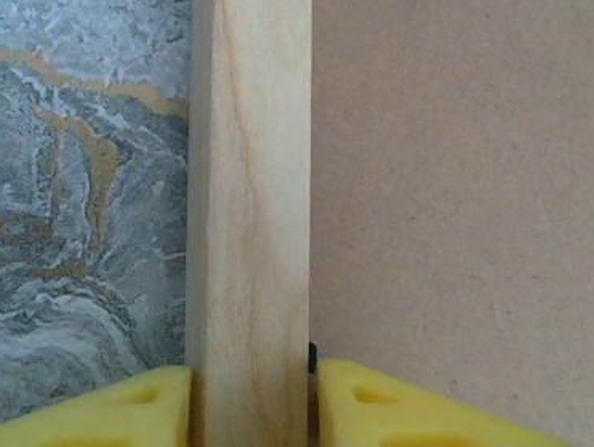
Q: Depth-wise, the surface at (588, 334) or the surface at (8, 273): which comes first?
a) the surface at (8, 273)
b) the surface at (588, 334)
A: a
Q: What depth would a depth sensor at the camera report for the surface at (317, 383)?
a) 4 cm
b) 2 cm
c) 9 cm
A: c
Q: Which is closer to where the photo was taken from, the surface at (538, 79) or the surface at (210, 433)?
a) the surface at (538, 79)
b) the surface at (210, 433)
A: b
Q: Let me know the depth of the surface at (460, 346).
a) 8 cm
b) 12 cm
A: b
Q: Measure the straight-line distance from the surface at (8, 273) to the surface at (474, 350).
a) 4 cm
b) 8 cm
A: b
